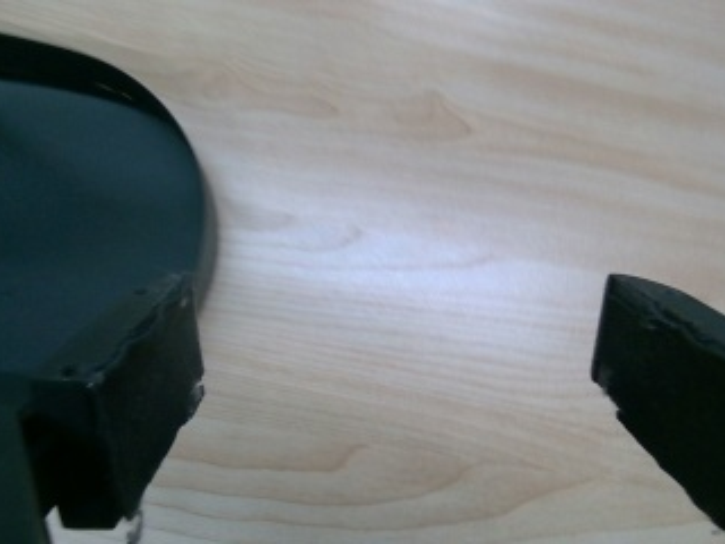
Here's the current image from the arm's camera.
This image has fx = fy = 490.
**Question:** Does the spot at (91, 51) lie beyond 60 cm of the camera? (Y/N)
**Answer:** N

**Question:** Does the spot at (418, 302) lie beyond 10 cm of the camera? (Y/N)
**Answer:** Y

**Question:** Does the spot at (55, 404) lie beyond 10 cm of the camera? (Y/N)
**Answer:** N

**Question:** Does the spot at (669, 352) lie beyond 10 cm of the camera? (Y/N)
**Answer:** N

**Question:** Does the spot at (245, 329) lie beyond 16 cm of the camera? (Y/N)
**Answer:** Y

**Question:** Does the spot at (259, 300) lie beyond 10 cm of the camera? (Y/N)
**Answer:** Y

